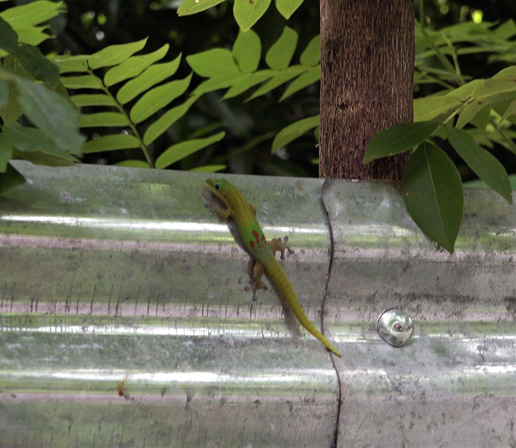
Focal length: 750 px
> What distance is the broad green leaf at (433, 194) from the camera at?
441 mm.
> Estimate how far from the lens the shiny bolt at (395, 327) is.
429 mm.
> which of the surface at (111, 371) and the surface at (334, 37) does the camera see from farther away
The surface at (334, 37).
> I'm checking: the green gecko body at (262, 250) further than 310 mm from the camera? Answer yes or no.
Yes.
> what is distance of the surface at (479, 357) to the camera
428 mm.
